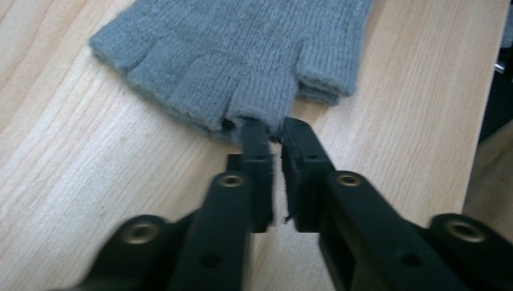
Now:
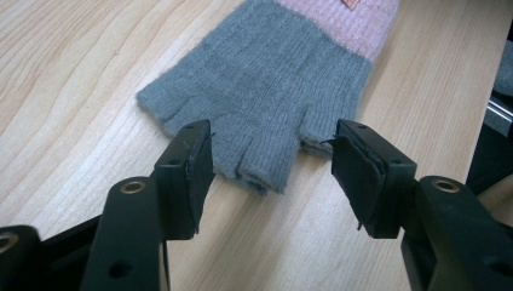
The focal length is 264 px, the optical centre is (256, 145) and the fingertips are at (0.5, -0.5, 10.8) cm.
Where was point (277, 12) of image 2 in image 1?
out of view
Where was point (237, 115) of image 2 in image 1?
[218, 55]
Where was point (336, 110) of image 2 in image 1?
[338, 43]
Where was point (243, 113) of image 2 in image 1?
[225, 51]
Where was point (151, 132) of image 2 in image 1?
[115, 87]
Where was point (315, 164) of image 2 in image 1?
[314, 113]
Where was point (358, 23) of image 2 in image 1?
out of view
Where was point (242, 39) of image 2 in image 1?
out of view
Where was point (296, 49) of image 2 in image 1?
out of view
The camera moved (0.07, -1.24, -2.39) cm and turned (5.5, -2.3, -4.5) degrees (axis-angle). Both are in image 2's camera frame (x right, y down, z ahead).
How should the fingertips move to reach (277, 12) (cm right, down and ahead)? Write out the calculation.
In image 1: out of view, so can't triangulate
Estimated depth ~ 15.9 cm
Right of the camera = (x - centre x) * depth / focal length = (277 - 256) * 15.9 / 264 = 1.3 cm
Down from the camera = (y - centre y) * depth / focal length = (12 - 145) * 15.9 / 264 = -8.0 cm
Offset = (right, down, depth) - fingertips = (1.3, -8.0, 15.9) - (0.5, -0.5, 10.8) = (0.8, -7.5, 5.1) cm
Would closing now pinch that exact spot? no
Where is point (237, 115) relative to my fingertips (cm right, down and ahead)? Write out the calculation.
In image 1: (218, 55)
Lens distortion: small
With the camera's turn undone = (218, 55) rotated by (-5.5, 2.3, 4.5) degrees = (236, 81)
Parallax in y = 81 - 115 = -34 px
Pixels from centre = 81 - 145 = -64 px
Depth = (focal length * move down - pixels from centre * move ahead) / parallax = (264 * (-1.24) - (-64) * (-2.39)) / (-34) = (-327.36 - 152.96) / (-34) = -480.32 / (-34) = 14.1 cm
Right of the camera = (x - centre x) * depth / focal length = (237 - 256) * 14.1 / 264 = -1.0 cm
Down from the camera = (y - centre y) * depth / focal length = (115 - 145) * 14.1 / 264 = -1.6 cm
Offset = (right, down, depth) - fingertips = (-1.0, -1.6, 14.1) - (0.5, -0.5, 10.8) = (-1.5, -1.1, 3.3) cm
Would closing now pinch that exact spot? no
